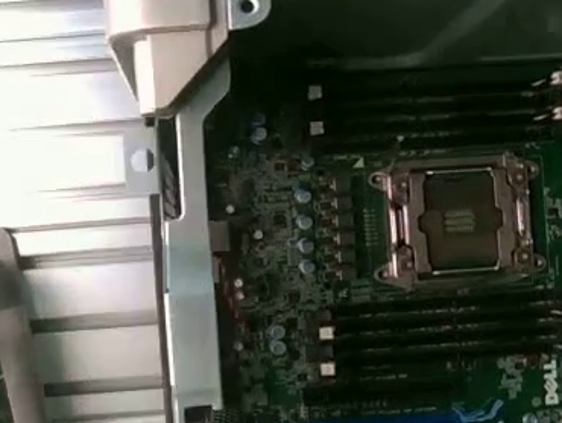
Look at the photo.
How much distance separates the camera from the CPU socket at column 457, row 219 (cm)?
Around 36.8 centimeters

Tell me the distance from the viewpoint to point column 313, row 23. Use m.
Around 0.277 meters

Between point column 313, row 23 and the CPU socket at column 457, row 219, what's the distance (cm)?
Around 15.7 centimeters

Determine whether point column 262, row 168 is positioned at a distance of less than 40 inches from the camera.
Yes

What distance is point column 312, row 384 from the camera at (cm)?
Around 35.5 centimeters

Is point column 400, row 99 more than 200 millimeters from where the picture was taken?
Yes

